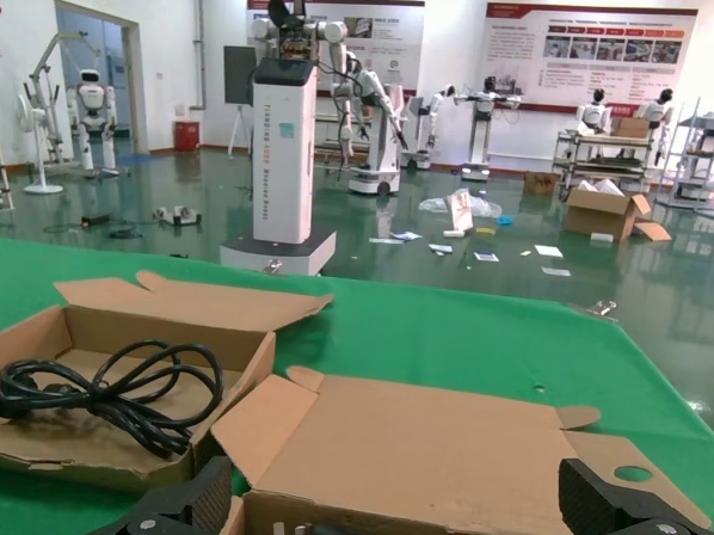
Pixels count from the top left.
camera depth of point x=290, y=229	2.65 meters
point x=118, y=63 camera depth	6.21 meters
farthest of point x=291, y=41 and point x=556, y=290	Point x=556, y=290
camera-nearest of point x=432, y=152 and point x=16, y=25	Point x=16, y=25
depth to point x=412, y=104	6.47 meters
